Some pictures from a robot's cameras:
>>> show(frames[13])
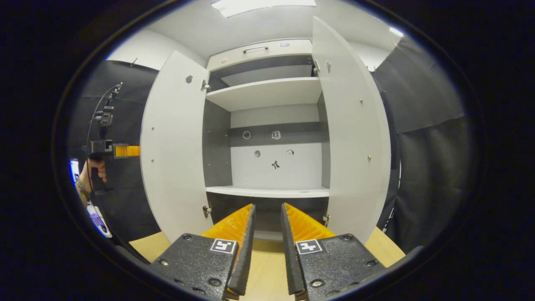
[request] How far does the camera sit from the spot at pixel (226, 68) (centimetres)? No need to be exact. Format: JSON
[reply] {"estimate_cm": 48}
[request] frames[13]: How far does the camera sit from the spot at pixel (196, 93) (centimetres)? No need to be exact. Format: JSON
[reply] {"estimate_cm": 43}
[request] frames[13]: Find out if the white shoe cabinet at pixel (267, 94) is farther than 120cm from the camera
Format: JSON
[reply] {"estimate": false}
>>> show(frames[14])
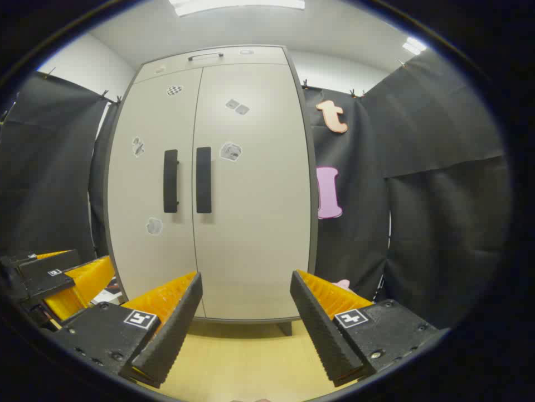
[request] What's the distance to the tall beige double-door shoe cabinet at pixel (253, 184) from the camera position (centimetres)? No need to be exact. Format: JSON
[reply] {"estimate_cm": 37}
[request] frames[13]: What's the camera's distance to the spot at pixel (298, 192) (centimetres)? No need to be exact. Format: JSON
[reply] {"estimate_cm": 48}
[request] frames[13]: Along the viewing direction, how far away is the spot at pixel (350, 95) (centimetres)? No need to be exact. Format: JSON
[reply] {"estimate_cm": 19}
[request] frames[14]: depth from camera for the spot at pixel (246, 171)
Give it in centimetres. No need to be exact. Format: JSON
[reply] {"estimate_cm": 37}
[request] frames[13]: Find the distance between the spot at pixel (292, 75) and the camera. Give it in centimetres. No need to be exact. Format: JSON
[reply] {"estimate_cm": 57}
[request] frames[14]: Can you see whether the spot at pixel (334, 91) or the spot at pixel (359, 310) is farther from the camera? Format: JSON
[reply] {"estimate": "spot at pixel (334, 91)"}
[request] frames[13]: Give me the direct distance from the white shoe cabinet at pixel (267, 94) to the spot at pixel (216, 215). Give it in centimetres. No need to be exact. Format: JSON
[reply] {"estimate_cm": 66}
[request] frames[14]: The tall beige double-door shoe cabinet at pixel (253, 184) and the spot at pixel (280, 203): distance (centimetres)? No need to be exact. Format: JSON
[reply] {"estimate_cm": 7}
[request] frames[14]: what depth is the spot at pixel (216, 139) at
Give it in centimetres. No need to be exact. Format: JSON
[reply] {"estimate_cm": 36}
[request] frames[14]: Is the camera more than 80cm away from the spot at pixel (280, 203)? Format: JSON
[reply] {"estimate": false}
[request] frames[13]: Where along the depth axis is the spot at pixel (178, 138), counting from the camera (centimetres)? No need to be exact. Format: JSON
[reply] {"estimate_cm": 37}
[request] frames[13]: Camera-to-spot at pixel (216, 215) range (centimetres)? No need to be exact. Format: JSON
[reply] {"estimate_cm": 54}
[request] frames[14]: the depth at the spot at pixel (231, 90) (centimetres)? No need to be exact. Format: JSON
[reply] {"estimate_cm": 37}
